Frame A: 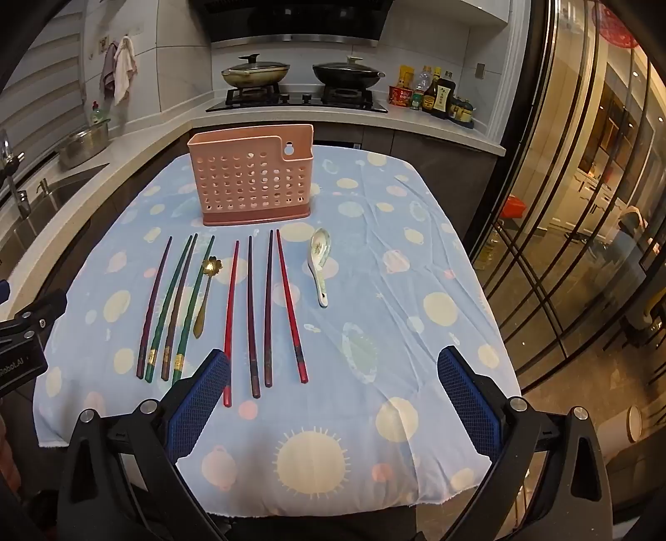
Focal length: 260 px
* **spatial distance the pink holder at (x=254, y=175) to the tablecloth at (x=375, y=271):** 8.8 inches
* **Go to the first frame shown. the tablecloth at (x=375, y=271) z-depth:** 13.9 inches
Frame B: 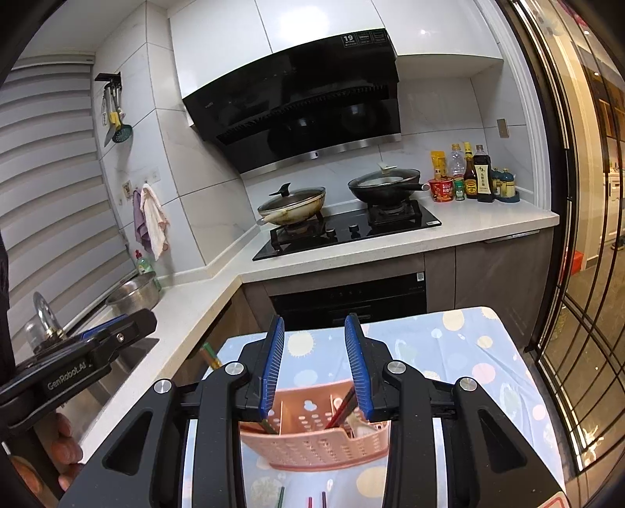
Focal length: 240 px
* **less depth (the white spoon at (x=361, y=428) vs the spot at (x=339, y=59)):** the white spoon at (x=361, y=428)
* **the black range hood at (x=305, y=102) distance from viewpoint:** 33.6 inches
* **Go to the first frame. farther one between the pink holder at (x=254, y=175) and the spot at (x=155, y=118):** the spot at (x=155, y=118)
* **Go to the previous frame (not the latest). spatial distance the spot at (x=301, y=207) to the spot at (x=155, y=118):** 35.5 inches
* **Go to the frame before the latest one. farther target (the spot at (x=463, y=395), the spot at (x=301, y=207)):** the spot at (x=301, y=207)
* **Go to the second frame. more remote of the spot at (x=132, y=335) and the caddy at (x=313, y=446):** the caddy at (x=313, y=446)
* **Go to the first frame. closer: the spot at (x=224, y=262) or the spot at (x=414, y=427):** the spot at (x=414, y=427)
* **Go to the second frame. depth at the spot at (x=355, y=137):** 42.7 inches
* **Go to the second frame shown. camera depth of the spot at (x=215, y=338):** 27.5 inches
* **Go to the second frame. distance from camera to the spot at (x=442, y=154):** 41.8 inches
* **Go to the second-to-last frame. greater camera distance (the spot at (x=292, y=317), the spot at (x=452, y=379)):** the spot at (x=292, y=317)
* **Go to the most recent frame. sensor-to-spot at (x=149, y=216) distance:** 31.8 inches
